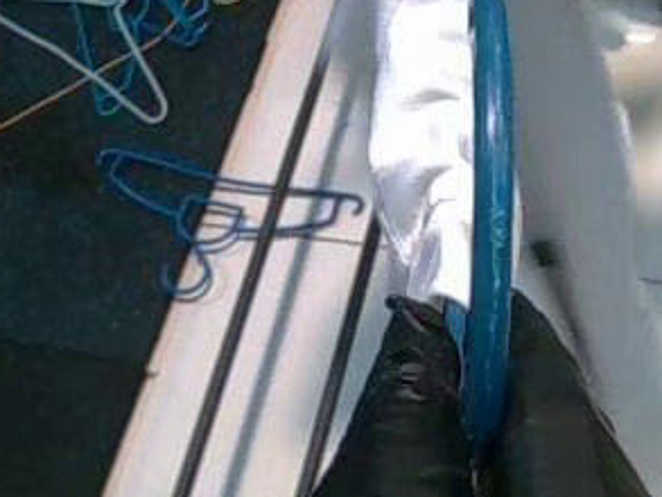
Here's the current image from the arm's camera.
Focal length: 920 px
Kindly provide the distance between pixel (59, 382) and pixel (39, 127). Answer in centimetres. Answer: 35.4 cm
Estimate the distance from the camera to pixel (462, 486). Answer in centimetres. Answer: 6.9 cm
Can you tell if pixel (181, 281) is closer to the camera than pixel (44, 14)? (Y/N) Answer: Y
does the camera sit more than 60 cm from pixel (340, 161)
(Y/N) Answer: Y
Quick one: depth of pixel (10, 102)? Answer in centimetres. Answer: 119.6 cm
Tell me by how much pixel (39, 127) is farther from the camera than pixel (59, 382). Answer in centimetres. Answer: 17.2 cm
